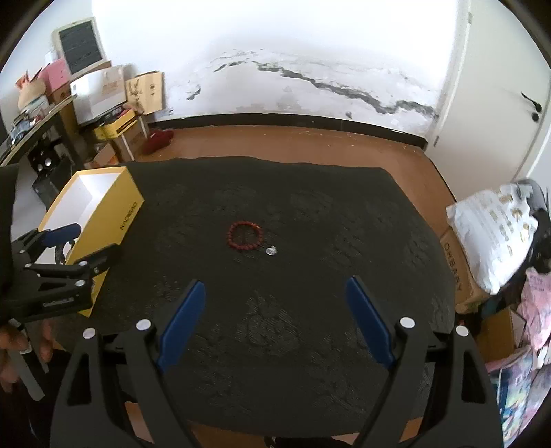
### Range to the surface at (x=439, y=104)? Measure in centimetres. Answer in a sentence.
The surface at (x=439, y=104) sits 111.1 centimetres from the camera.

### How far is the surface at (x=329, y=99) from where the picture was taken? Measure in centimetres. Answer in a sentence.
The range from the camera to the surface at (x=329, y=99) is 132.7 centimetres.

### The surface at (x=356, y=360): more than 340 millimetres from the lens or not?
No.

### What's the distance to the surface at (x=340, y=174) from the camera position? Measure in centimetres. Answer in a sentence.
The surface at (x=340, y=174) appears at a camera distance of 49.5 centimetres.

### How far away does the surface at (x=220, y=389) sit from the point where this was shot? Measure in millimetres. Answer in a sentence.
The depth of the surface at (x=220, y=389) is 222 millimetres.

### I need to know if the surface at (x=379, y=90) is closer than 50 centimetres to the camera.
No.

